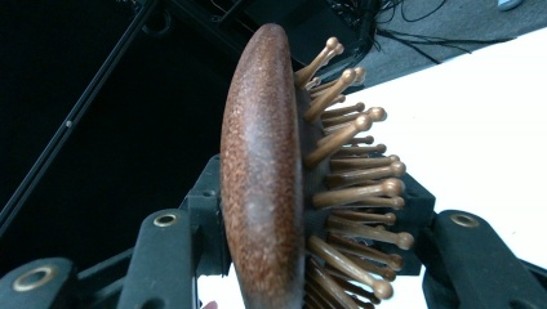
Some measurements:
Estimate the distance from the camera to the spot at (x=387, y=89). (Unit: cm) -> 45.2 centimetres
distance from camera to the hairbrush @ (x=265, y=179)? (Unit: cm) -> 5.8 centimetres
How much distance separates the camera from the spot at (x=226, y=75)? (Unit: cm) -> 153.8 centimetres
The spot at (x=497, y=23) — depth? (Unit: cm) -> 107.0 centimetres
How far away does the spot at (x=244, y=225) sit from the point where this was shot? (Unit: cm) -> 5.8 centimetres
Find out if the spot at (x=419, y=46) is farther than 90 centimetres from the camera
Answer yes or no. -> yes
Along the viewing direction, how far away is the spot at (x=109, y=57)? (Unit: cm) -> 116.0 centimetres
